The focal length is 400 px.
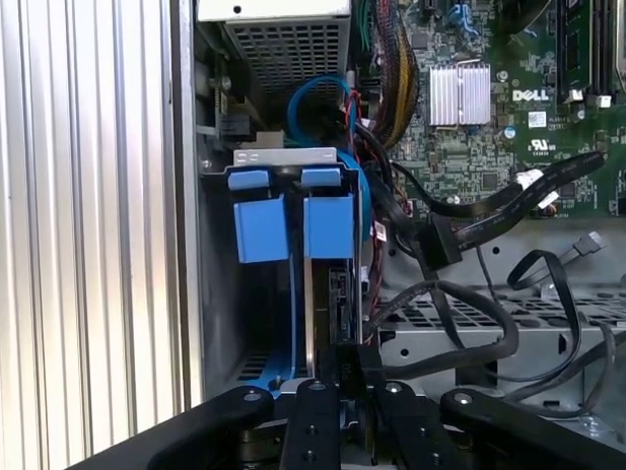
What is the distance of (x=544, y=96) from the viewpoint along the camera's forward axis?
29.4 centimetres

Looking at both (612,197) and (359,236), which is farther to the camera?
(612,197)

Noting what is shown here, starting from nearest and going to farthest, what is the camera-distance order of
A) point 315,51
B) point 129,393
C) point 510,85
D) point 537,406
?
1. point 315,51
2. point 537,406
3. point 510,85
4. point 129,393

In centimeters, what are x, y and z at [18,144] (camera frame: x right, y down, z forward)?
(-24.7, -7.6, 33.4)

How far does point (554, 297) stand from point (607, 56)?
174 mm

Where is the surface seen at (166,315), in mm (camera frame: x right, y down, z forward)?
(-122, 67, 335)

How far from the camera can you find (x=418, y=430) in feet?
0.289

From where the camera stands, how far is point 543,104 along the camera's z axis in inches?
11.58

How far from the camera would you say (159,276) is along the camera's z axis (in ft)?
1.095

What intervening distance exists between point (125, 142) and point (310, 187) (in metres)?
0.229

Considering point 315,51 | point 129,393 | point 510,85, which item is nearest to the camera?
point 315,51

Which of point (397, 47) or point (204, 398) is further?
point (397, 47)

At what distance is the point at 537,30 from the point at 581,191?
0.123 m

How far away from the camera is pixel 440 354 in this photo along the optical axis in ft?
0.737

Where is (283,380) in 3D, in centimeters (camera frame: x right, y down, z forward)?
(-1.5, 7.5, 20.5)

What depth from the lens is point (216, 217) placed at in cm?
19.2

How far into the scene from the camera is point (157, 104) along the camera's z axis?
0.330 meters

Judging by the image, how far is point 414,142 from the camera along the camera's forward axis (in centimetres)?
29.9

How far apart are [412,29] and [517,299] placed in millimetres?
216

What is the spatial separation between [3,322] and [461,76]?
0.422m

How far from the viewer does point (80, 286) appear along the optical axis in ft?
1.102

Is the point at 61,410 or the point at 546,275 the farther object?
the point at 61,410

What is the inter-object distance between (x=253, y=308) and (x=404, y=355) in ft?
0.331
